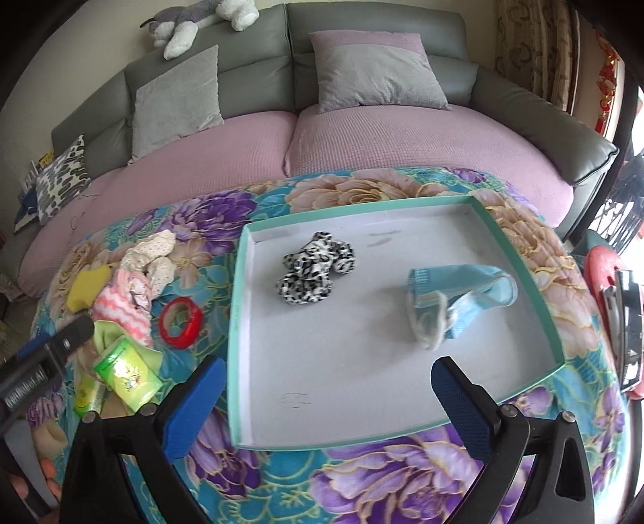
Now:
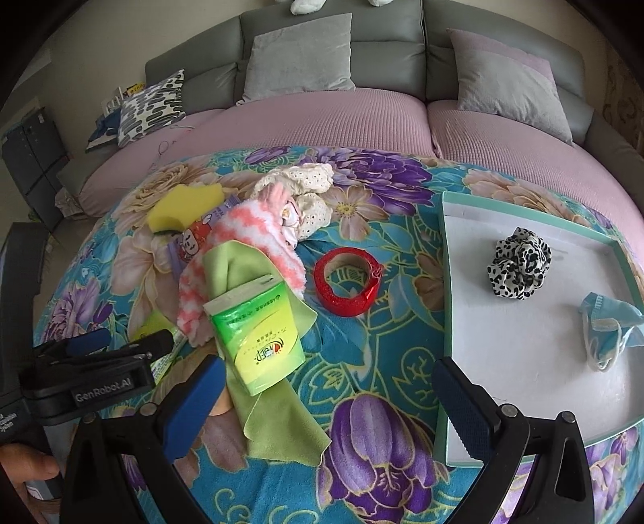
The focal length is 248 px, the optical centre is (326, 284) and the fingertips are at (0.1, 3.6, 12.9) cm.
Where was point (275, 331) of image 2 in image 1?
[131, 369]
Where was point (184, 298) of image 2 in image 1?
[95, 358]
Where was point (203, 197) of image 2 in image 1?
[97, 277]
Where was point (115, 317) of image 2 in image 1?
[65, 383]
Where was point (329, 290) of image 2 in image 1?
[166, 334]
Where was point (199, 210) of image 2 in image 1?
[95, 290]
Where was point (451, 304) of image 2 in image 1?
[233, 327]
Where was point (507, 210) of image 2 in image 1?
[315, 217]
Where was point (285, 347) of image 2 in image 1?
[142, 377]
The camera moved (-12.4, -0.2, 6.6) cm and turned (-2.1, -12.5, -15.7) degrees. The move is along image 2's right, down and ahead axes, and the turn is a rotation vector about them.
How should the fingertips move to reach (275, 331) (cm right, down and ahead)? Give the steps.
Match in image 1: (131, 369)
Lens distortion: too large to triangulate
Depth ≈ 13.8 cm
Right of the camera = (x − centre x) × depth ÷ focal length = (275 − 326) × 13.8 ÷ 248 = -2.8 cm
Down from the camera = (y − centre y) × depth ÷ focal length = (331 − 284) × 13.8 ÷ 248 = 2.6 cm
From the fingertips = (right, down, depth) − fingertips = (-2.8, 2.6, 13.8) − (0.1, 3.6, 12.9) = (-2.9, -1.0, 0.9) cm
Between the fingers? maybe
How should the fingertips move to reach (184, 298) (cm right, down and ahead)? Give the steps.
Match in image 1: (95, 358)
Lens distortion: too large to triangulate
Depth ≈ 18.0 cm
Right of the camera ≈ -11.6 cm
Down from the camera ≈ 1.1 cm
From the fingertips = (right, down, depth) − fingertips = (-11.6, 1.1, 18.0) − (0.1, 3.6, 12.9) = (-11.7, -2.5, 5.1) cm
Between the fingers? no
